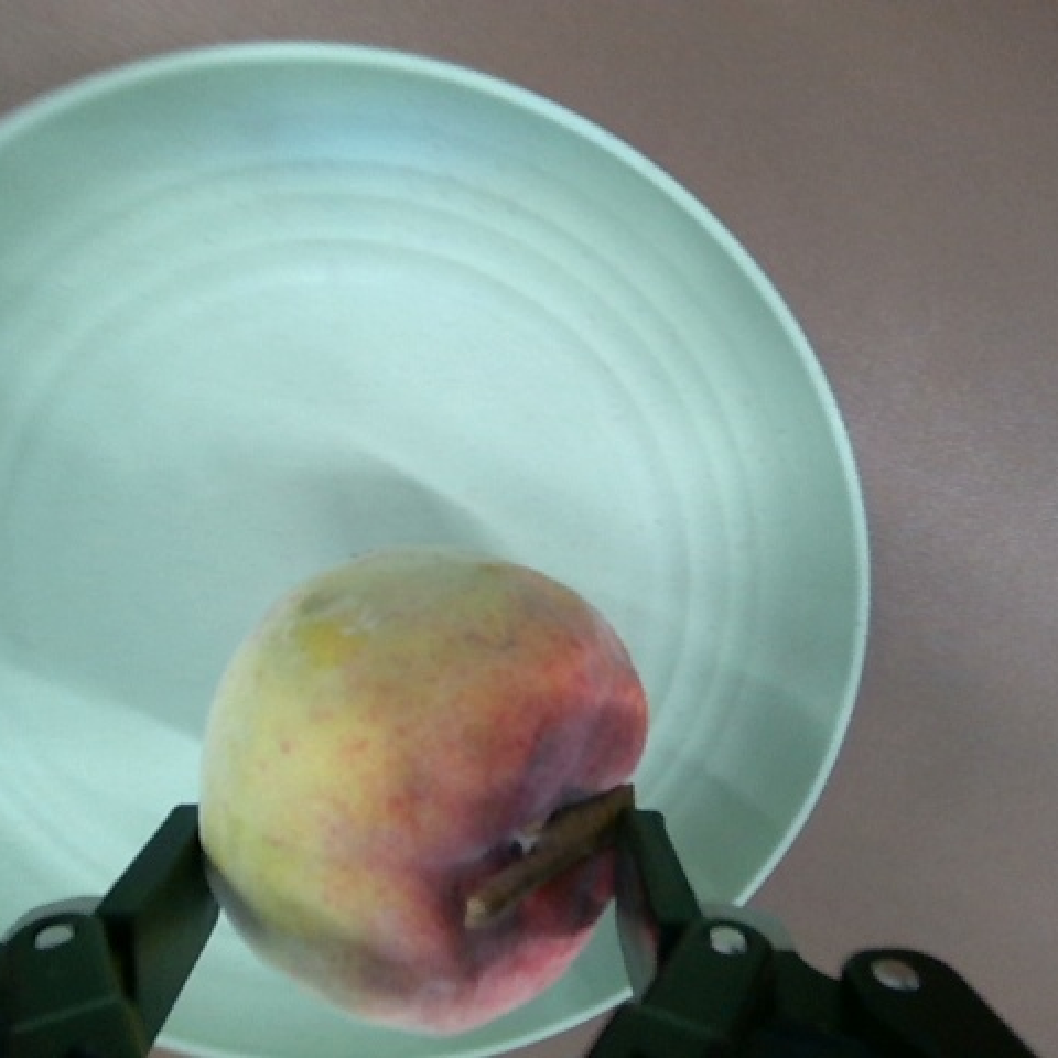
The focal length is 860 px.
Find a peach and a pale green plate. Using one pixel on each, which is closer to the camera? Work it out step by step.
Peach: at (426, 717), depth ≈ 12.1 cm
Pale green plate: at (241, 318), depth ≈ 18.1 cm
Compare the depths: 12.1 < 18.1
Closer to the camera: peach
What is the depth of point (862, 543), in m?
0.181
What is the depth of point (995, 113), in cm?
17.7
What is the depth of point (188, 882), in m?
0.137
